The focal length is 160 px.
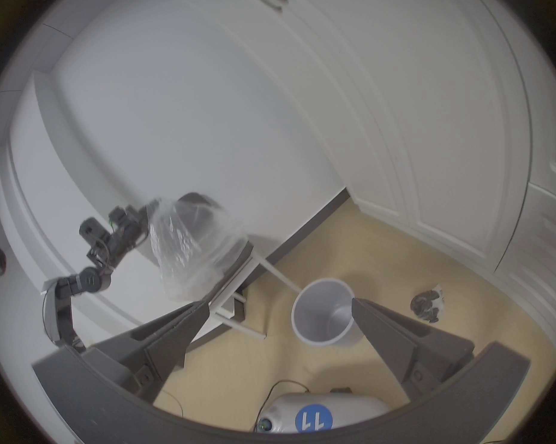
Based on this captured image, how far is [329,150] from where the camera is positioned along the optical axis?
0.71m

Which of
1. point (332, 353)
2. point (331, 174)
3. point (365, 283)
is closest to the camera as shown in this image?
point (332, 353)

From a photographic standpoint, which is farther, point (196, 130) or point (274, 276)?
point (274, 276)

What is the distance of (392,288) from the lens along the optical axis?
1.717ft

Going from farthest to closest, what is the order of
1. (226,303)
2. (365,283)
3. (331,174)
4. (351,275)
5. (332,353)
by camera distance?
1. (331,174)
2. (226,303)
3. (351,275)
4. (365,283)
5. (332,353)

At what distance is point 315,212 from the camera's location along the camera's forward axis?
3.659ft

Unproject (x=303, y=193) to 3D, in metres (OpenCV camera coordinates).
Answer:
(0.171, -0.191, 1.040)

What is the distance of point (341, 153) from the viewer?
64.8 centimetres

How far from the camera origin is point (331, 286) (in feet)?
1.72

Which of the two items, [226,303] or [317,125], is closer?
[317,125]

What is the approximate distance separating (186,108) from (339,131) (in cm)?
81.8

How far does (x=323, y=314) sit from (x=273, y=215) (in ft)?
2.18

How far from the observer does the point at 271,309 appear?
87.1cm

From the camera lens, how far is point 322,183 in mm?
1050

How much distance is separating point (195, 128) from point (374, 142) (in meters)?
0.88

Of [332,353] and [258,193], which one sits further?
[258,193]

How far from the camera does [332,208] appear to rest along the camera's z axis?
113.7 cm

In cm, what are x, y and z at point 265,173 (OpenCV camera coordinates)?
(-7.9, -29.7, 92.9)

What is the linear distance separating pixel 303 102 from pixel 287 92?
0.328 ft

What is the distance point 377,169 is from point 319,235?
638 mm

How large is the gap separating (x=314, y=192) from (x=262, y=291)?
2.590 feet

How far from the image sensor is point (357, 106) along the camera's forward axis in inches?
14.52

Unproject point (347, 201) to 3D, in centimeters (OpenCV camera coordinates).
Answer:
(53.5, -15.9, 112.7)
